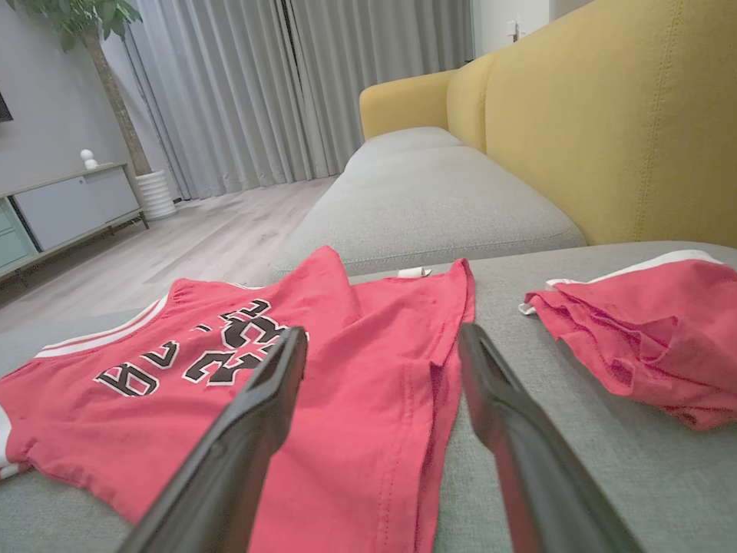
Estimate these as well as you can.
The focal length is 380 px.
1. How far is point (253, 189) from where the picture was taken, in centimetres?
Somewhere near 382.2 cm.
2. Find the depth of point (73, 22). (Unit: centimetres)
Point (73, 22) sits about 274.6 cm away.
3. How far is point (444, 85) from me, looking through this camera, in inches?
That's 100.3 in.
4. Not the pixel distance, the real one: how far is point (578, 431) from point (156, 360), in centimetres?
I get 31.9 cm.
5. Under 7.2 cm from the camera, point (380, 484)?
nope
